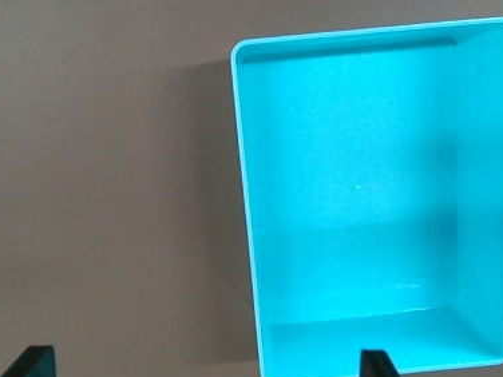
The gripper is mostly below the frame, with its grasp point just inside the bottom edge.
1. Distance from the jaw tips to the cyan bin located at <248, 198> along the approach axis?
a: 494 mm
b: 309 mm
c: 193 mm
b
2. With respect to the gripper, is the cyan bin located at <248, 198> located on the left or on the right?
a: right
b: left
a
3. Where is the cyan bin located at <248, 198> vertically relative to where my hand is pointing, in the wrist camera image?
Up by 1 mm
